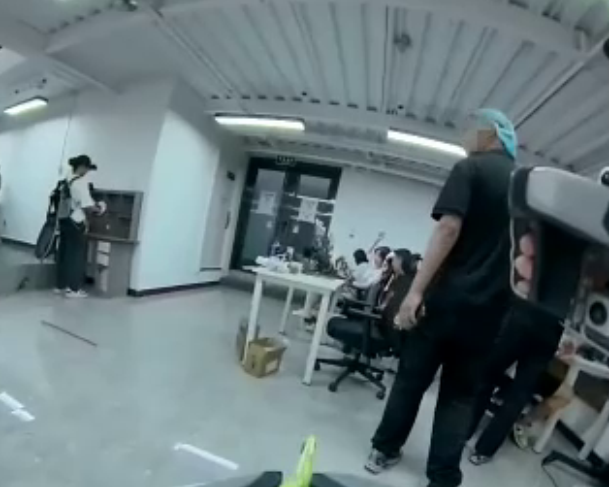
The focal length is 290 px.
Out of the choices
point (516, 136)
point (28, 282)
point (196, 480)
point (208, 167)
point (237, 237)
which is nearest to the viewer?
point (196, 480)

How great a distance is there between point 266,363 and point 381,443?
3.329 feet

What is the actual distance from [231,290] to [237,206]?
1.479m

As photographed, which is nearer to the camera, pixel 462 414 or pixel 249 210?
pixel 462 414

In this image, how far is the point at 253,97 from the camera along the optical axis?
4009 millimetres

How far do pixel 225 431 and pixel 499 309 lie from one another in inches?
53.13

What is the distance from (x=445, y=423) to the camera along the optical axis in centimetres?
99.5

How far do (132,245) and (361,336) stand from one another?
292.1cm

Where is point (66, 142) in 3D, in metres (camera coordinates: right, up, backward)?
(-3.385, 1.693, -3.688)

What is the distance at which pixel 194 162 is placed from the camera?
13.484 ft

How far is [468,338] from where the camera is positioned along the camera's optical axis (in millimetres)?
961

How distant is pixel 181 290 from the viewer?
4.185 metres

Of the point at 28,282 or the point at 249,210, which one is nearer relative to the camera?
the point at 28,282

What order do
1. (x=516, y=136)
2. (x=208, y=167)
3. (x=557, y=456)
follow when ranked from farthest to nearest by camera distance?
(x=208, y=167)
(x=516, y=136)
(x=557, y=456)

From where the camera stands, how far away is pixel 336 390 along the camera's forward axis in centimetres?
192.8

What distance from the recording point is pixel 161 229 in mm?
3666

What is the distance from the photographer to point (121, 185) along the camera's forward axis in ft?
11.192

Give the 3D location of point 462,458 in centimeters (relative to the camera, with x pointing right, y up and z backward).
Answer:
(100.3, -124.4, -133.1)

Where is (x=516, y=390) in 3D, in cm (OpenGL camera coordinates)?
(125.3, -76.9, -132.9)

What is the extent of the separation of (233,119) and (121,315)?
8.805 feet

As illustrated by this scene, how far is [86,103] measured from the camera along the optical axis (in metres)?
3.640

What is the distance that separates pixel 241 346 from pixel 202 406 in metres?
0.777

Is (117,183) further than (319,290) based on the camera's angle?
Yes
